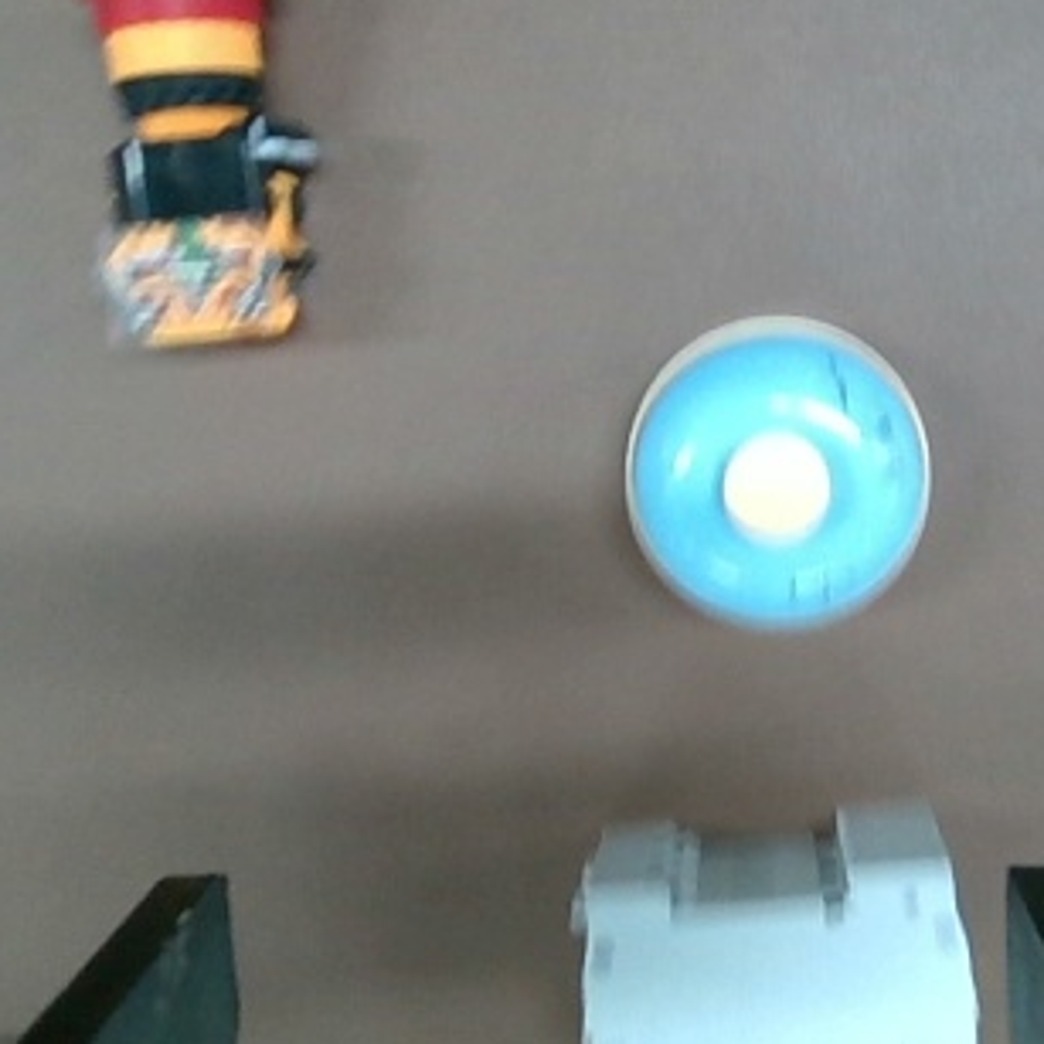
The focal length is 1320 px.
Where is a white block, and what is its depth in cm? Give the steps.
Pixel: (777, 991)
Edges: (581, 1035), (978, 1003)
Span in the image = sqrt((978 - 581)^2 + (1035 - 1003)^2) = 398 px
Physical span ≈ 7.8 cm
Distance from the camera = focal length * physical span / span in the image = 1320 * 7.8 / 398 = 25.9 cm
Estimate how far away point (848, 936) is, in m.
0.257
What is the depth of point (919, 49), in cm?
28.0
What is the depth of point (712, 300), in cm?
28.5
